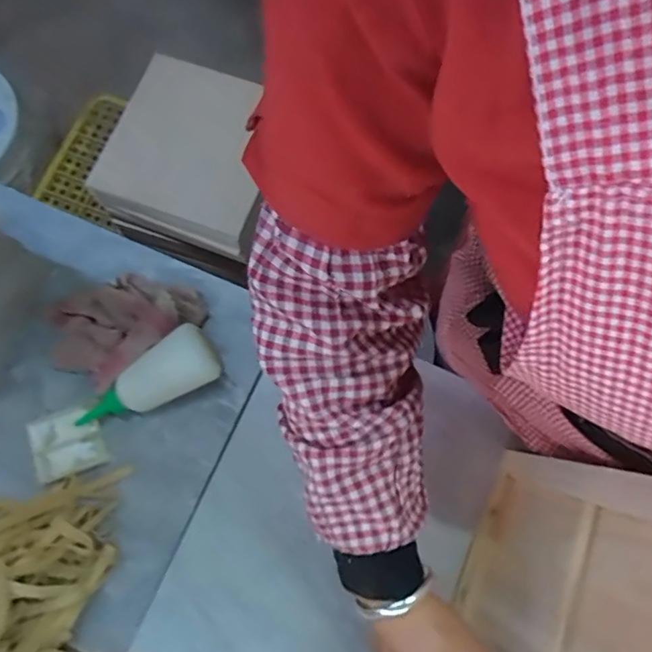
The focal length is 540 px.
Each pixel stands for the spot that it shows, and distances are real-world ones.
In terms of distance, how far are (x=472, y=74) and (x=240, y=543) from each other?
513mm

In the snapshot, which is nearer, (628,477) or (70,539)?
(628,477)

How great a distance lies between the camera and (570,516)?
1.294 feet

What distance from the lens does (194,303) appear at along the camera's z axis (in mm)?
590

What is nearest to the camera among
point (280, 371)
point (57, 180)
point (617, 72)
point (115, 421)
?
point (617, 72)

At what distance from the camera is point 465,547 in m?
0.55

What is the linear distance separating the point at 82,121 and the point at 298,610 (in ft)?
3.37

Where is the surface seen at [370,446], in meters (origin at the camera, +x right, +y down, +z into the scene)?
(0.028, 0.075, 0.336)

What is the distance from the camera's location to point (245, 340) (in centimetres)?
59.9

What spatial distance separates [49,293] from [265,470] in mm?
323

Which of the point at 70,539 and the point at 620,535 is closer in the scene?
the point at 620,535

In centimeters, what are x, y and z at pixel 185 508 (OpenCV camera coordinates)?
(-14.6, 18.9, 55.8)

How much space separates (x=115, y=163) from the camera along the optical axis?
60.2cm

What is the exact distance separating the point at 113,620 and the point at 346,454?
0.36m

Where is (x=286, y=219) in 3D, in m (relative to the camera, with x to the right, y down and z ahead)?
(-0.020, -0.053, 0.269)

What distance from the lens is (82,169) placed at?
3.656 feet

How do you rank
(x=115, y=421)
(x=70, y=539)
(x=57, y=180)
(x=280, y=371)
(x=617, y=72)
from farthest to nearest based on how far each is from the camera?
(x=57, y=180) > (x=115, y=421) > (x=70, y=539) > (x=280, y=371) > (x=617, y=72)

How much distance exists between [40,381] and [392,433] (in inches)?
17.27

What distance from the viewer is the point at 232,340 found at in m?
0.60

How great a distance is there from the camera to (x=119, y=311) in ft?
1.98

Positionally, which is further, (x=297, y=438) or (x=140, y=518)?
(x=140, y=518)

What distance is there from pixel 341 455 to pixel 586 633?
18.7cm

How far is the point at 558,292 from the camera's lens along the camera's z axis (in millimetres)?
190
